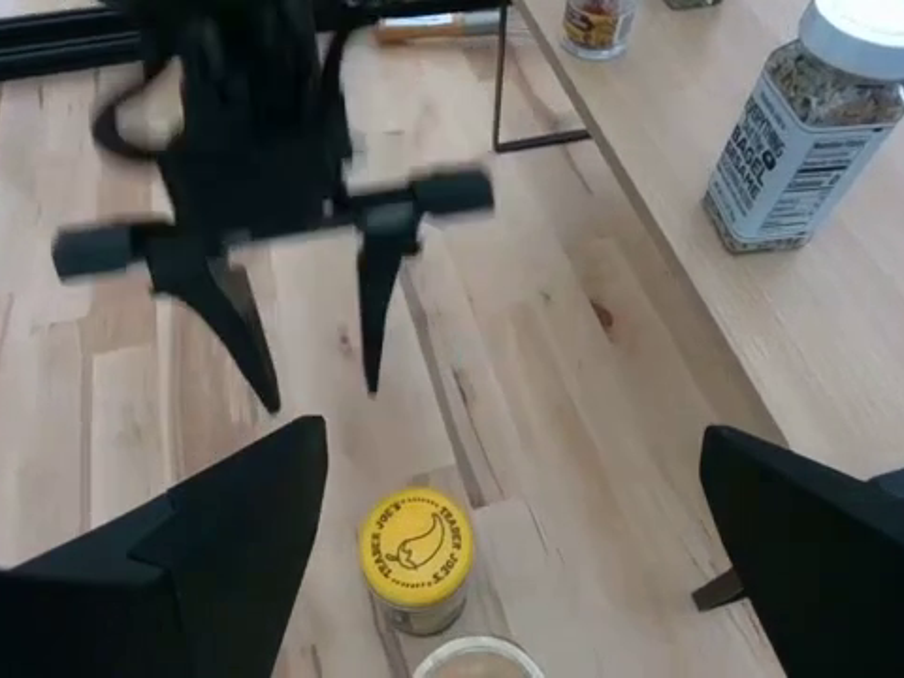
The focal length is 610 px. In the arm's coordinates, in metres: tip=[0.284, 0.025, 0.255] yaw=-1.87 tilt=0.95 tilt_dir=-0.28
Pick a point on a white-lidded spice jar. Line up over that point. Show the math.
White-lidded spice jar: pixel (827, 104)
Spot straight below the gripper: (489, 649)
Gap right in the picture ≈ 0.124 m
Gap up in the picture ≈ 0.153 m
Picture right, in the arm's axes = (cos(yaw), sin(yaw)) = (cos(-1.87), sin(-1.87)) = (-0.295, -0.956)
Picture up, in the arm's axes = (-sin(yaw), cos(yaw)) = (0.956, -0.295)
Move = gap right × picture right + gap up × picture up = 0.124 × (-0.295, -0.956) + 0.153 × (0.956, -0.295) = (0.110, -0.164) m
New position = tip + move = (0.284, 0.025) + (0.110, -0.164) = (0.394, -0.139) m
Distance to move = √(0.110² + (-0.164)²) = 0.197 m
Lined up already (within 0.02 m)? 0.197 ≥ 0.02, so no
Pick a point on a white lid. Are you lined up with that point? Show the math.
White lid: pixel (874, 36)
Spot straight below the gripper: (489, 649)
Gap right in the picture ≈ 0.129 m
Gap up in the picture ≈ 0.155 m
Picture right, in the arm's axes = (cos(yaw), sin(yaw)) = (cos(-1.87), sin(-1.87)) = (-0.295, -0.956)
Picture up, in the arm's axes = (-sin(yaw), cos(yaw)) = (0.956, -0.295)
Move = gap right × picture right + gap up × picture up = 0.129 × (-0.295, -0.956) + 0.155 × (0.956, -0.295) = (0.110, -0.169) m
New position = tip + move = (0.284, 0.025) + (0.110, -0.169) = (0.394, -0.144) m
Distance to move = √(0.110² + (-0.169)²) = 0.202 m
Lined up (within 0.02 m)? 0.202 ≥ 0.02, so no
